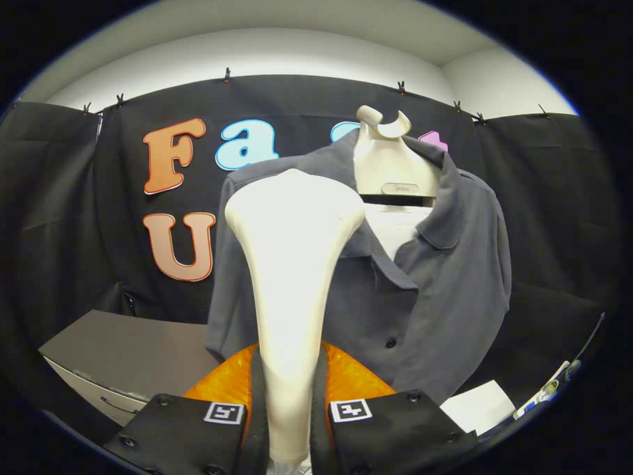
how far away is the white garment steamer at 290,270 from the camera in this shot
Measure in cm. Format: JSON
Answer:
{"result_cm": 11.3}
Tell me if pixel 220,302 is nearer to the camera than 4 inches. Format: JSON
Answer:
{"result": false}
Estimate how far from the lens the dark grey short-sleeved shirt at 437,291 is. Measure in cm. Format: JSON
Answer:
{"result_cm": 22.9}
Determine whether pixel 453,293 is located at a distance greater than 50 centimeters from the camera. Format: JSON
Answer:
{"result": false}
